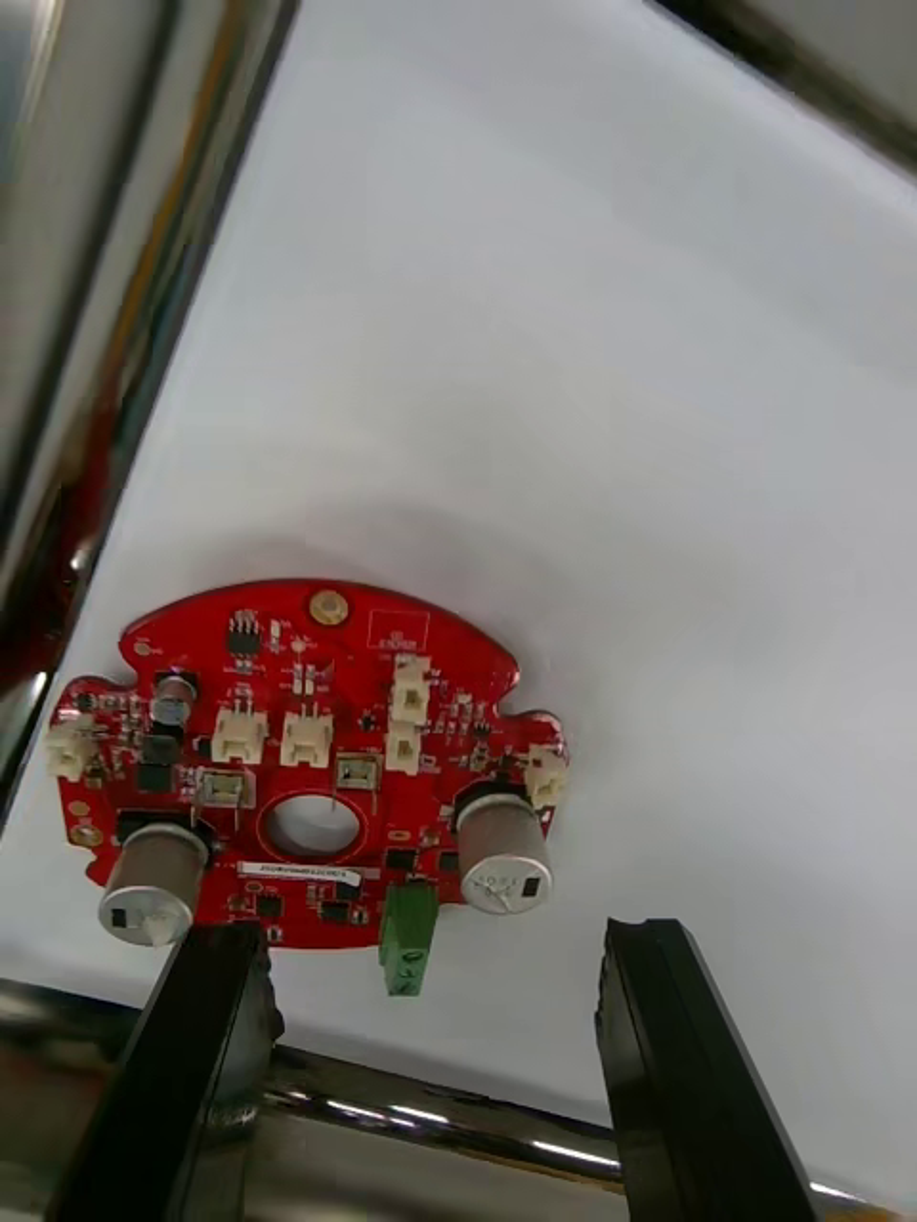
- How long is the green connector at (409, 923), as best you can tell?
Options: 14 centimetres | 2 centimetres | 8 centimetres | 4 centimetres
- 2 centimetres
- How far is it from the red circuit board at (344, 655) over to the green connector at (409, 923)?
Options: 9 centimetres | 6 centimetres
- 6 centimetres
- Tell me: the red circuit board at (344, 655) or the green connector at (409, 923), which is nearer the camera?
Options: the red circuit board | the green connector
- the red circuit board
